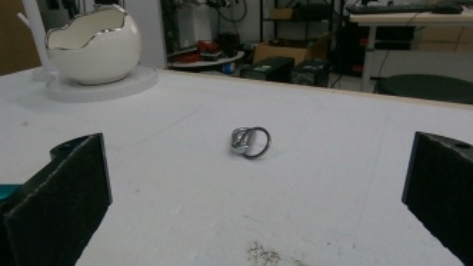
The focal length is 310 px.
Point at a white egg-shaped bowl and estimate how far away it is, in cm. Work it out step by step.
Location: (93, 47)
Edge pixels: (58, 68), (137, 28)
Apparent size = √((137 − 58)² + (68 − 28)²) = 89 px
Real size ≈ 12.2 cm
Distance = focal length × real size ÷ apparent size = 310 × 12.2 ÷ 89 = 42.5 cm
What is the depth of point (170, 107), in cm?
38.3
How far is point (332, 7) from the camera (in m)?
2.685
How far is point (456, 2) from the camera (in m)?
1.272
